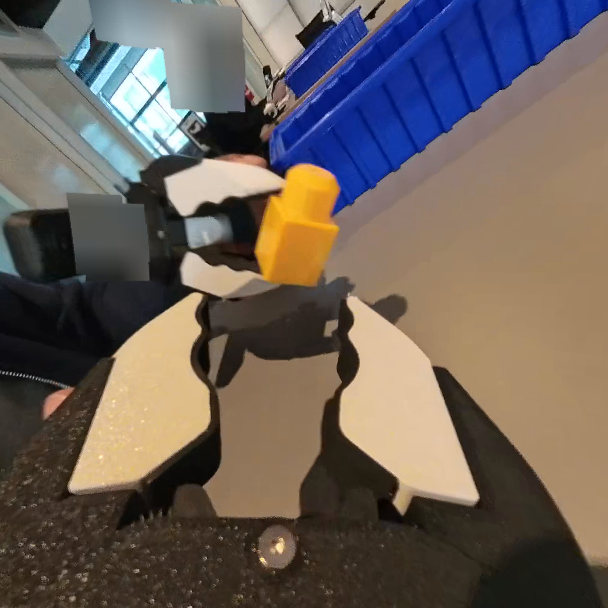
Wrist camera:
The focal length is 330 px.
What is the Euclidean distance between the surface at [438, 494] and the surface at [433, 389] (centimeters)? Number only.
3
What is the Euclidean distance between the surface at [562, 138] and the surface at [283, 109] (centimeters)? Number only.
170
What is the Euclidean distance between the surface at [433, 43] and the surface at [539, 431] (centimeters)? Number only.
37
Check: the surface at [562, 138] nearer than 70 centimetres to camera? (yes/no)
yes
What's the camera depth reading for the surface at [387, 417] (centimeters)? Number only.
8
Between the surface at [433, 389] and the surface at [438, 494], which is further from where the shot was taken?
surface at [433, 389]
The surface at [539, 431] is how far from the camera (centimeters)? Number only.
15
